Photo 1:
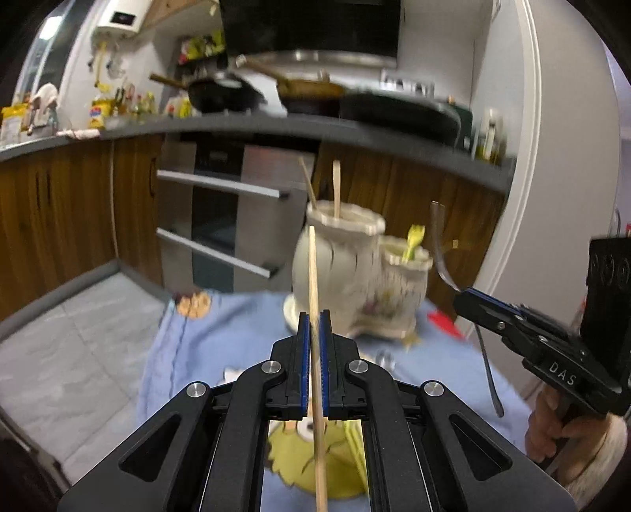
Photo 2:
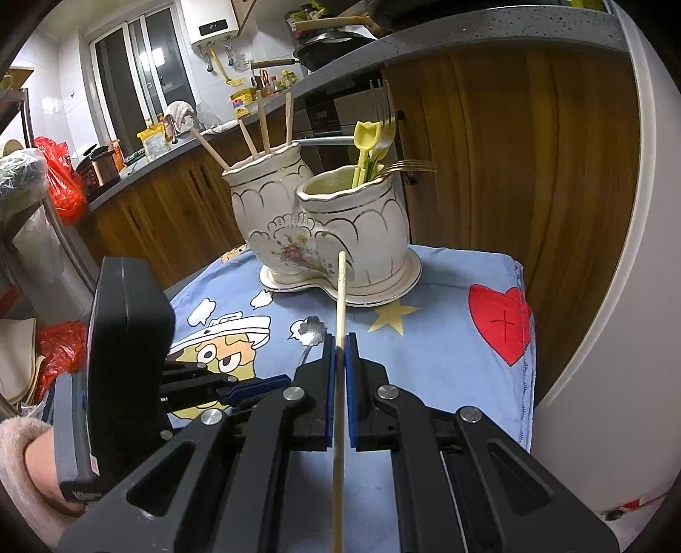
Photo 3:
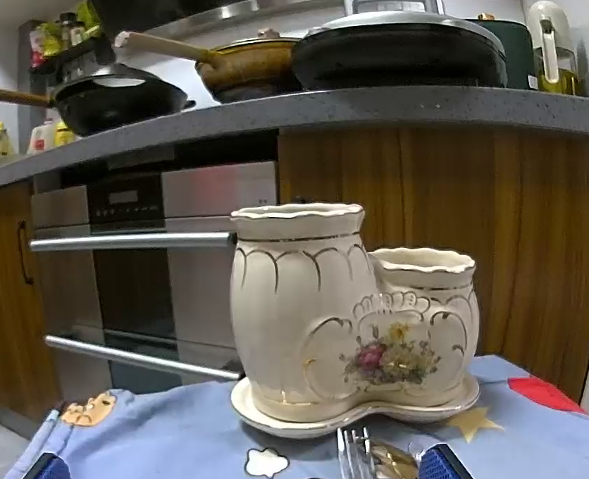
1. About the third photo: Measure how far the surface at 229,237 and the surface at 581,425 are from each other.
472 millimetres
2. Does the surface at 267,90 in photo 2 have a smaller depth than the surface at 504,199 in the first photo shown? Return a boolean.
False
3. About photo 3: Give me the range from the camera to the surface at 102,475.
212 millimetres
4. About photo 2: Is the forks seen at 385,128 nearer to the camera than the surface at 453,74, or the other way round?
The forks seen at 385,128
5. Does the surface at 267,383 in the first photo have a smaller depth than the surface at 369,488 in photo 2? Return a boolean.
True
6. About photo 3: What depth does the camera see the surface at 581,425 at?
260 millimetres
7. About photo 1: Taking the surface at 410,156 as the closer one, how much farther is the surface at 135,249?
473 millimetres
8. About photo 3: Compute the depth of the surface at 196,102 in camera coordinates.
1252 millimetres
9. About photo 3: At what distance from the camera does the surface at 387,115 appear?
502 millimetres
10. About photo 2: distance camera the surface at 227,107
1393 millimetres
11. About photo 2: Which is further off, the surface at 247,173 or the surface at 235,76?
The surface at 235,76
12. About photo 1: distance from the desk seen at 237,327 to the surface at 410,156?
432 millimetres
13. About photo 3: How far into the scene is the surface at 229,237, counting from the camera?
586 millimetres
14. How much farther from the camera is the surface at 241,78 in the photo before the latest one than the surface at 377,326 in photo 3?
1044 millimetres
